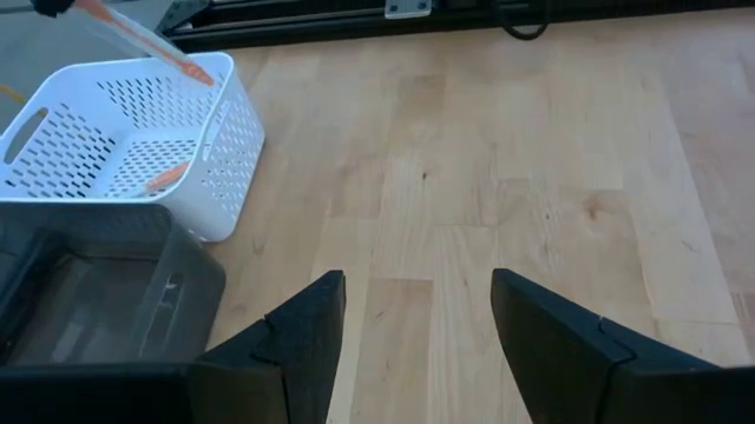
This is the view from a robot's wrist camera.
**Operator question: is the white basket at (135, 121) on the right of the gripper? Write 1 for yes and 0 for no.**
0

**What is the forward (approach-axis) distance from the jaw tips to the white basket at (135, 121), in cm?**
31.5 cm in the pointing direction.

